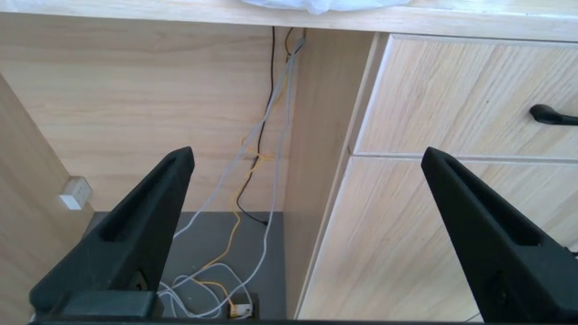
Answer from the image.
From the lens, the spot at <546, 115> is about 27.3cm away.
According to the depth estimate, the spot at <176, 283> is 100.2cm from the camera.
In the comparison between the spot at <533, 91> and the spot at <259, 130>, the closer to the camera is the spot at <533, 91>.
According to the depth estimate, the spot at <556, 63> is 24.7cm from the camera.
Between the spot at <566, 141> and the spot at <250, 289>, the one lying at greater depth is the spot at <250, 289>.
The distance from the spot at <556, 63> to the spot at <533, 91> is 2.5cm.
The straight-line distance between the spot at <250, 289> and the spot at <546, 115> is 92.2cm.
